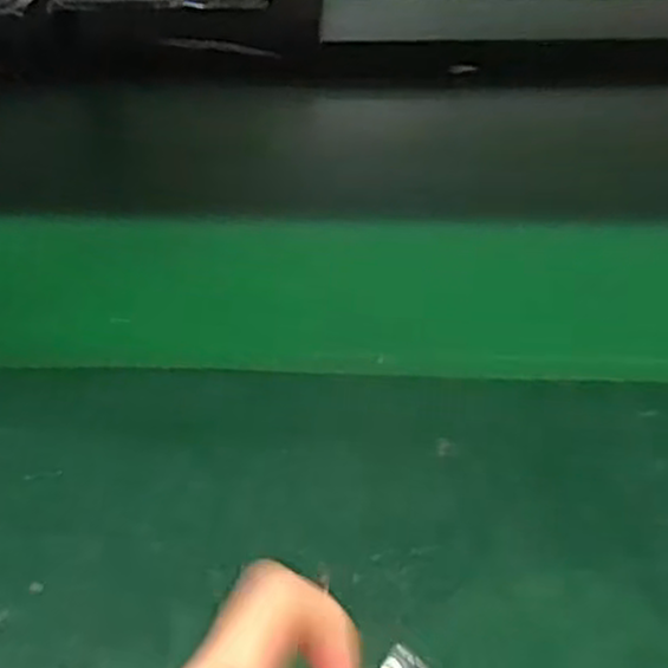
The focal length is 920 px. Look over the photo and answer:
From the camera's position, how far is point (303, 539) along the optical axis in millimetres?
378

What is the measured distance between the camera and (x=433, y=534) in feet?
1.253

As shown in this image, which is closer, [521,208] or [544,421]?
[544,421]

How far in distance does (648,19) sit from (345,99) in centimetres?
25.5

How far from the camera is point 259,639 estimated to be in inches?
9.20

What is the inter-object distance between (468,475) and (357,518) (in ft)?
0.167

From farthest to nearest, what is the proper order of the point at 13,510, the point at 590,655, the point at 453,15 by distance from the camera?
the point at 453,15, the point at 13,510, the point at 590,655

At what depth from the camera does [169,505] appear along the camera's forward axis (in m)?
0.384

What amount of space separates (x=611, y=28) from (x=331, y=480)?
53.4 centimetres

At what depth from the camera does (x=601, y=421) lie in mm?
421

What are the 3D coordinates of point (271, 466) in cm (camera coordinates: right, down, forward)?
(-2.7, 5.6, 39.8)

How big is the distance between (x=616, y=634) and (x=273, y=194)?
545 millimetres

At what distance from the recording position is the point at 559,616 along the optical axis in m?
0.361

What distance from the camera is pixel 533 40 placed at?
779 mm

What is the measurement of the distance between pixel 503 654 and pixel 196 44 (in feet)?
1.852

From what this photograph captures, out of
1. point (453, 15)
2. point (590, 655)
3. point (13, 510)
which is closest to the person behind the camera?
point (590, 655)

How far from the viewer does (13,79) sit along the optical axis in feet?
2.248

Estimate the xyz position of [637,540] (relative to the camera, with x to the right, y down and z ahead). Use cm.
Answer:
(11.8, 8.0, 38.1)

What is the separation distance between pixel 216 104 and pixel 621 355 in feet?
1.440

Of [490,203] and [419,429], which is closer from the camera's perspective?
[419,429]

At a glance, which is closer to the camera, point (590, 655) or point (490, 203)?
point (590, 655)

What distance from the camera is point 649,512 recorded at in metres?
0.390

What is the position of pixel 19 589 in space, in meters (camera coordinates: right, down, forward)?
(-0.123, 0.100, 0.363)
